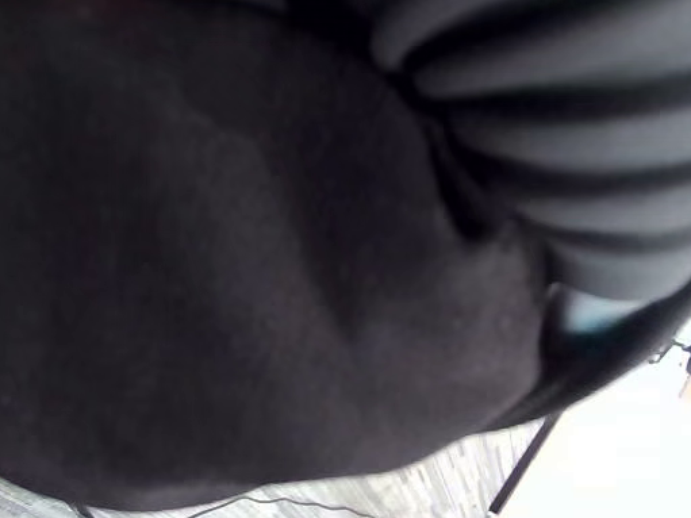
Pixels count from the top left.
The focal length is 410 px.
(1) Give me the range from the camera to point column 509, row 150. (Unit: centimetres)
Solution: 6.8 cm
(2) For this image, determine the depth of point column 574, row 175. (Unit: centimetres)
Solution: 6.4 cm
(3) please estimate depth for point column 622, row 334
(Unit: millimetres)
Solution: 78 mm
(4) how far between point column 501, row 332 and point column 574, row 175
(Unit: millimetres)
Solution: 36 mm
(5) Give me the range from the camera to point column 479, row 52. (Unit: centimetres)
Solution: 6.6 cm
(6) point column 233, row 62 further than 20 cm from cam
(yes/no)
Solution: no
